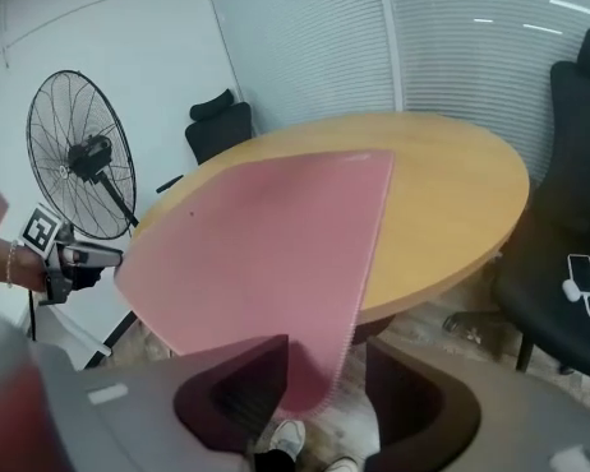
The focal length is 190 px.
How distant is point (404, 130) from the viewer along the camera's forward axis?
404 mm

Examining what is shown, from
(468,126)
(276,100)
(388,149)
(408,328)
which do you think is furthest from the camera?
(276,100)

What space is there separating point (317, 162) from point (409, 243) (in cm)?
24.7

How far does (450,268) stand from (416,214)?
73 millimetres

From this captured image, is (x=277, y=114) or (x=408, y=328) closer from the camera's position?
(x=408, y=328)

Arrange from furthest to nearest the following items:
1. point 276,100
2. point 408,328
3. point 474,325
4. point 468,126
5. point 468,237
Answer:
1. point 276,100
2. point 408,328
3. point 474,325
4. point 468,126
5. point 468,237

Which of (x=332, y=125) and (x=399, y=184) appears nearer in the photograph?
(x=399, y=184)

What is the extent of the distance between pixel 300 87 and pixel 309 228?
1.092 metres

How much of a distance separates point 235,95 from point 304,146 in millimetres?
1199

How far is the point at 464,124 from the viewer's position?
0.377m

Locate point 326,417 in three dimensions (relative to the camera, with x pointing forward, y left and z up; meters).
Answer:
(0.655, -0.108, -0.820)

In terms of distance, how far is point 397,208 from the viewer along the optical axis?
183mm

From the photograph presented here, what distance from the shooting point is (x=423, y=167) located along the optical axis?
0.775ft

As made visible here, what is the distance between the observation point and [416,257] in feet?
0.432

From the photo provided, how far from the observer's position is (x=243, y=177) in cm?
39.5

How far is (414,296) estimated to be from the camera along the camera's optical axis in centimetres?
11.3

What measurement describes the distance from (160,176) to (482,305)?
2164 millimetres

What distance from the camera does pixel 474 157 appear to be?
8.89 inches

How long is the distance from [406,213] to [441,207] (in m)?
0.040

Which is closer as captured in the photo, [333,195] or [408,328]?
[333,195]

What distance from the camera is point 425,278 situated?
11.5 centimetres

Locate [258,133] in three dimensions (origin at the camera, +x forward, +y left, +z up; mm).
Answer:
(1388, 293, 778)

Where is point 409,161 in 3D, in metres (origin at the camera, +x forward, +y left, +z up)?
(0.263, -0.179, 0.123)
